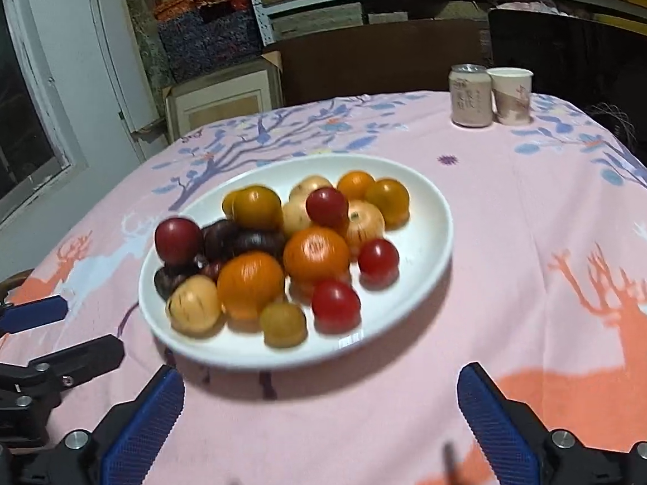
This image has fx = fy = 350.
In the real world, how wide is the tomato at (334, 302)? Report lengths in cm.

2.9 cm

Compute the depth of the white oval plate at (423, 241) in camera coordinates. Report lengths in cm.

25.2 cm

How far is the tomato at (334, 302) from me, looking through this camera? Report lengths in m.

0.201 m

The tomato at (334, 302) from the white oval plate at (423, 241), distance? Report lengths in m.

0.095 m

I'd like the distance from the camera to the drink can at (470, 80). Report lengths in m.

0.398 m

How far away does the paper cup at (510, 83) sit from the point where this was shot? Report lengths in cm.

38.6 cm

